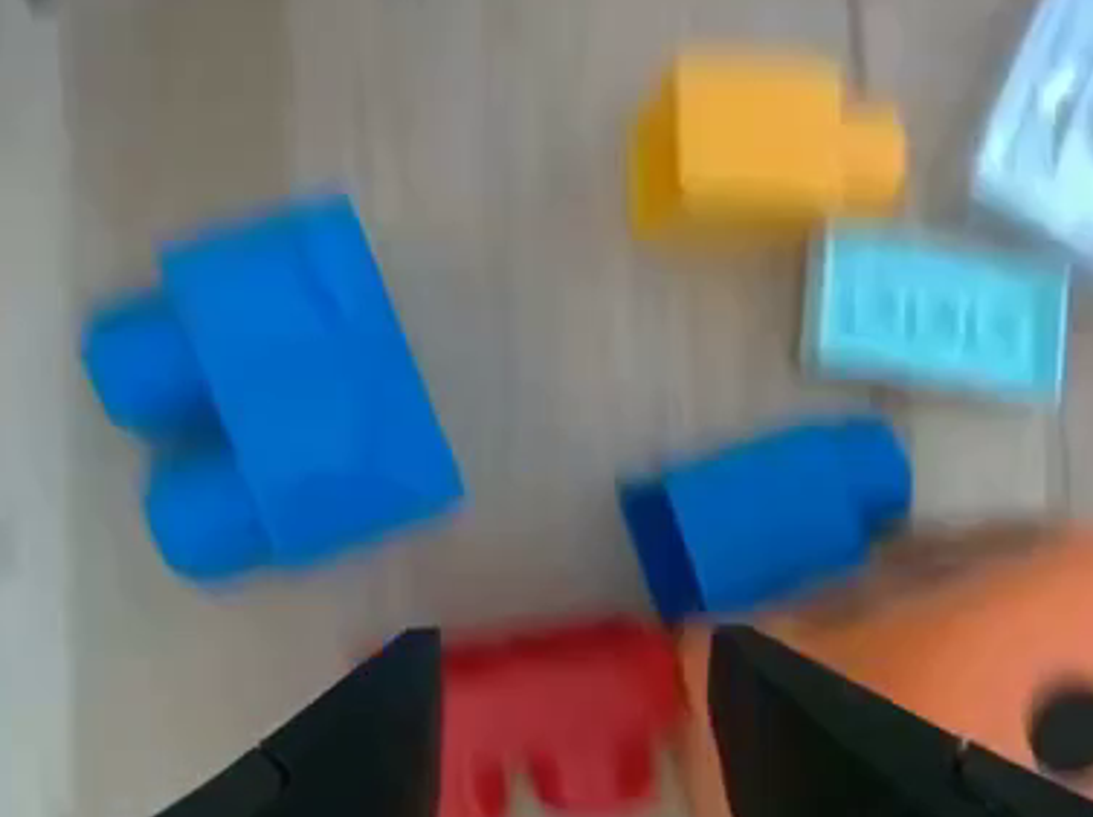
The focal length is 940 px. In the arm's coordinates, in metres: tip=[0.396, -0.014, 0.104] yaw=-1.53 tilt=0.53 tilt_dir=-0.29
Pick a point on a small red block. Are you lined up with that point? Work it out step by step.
Small red block: pixel (549, 722)
Spot straight below the gripper: (442, 646)
Gap right in the image: about 0.017 m
Gap up in the image: about -0.015 m
Image right, in the arm's axes = (cos(yaw), sin(yaw)) = (cos(-1.53), sin(-1.53)) = (0.041, -0.999)
Image up, in the arm's axes = (-sin(yaw), cos(yaw)) = (0.999, 0.041)
Move = gap right * image right + gap up * image up = 0.017 * (0.041, -0.999) + (-0.015) * (0.999, 0.041) = (-0.014, -0.018) m
Goal = tip + move = (0.396, -0.014) + (-0.014, -0.018) = (0.382, -0.032) m
Length of the move = sqrt((-0.014)^2 + (-0.018)^2) = 0.023 m
Lined up (within 0.02 m)? 0.023 >= 0.02, so no
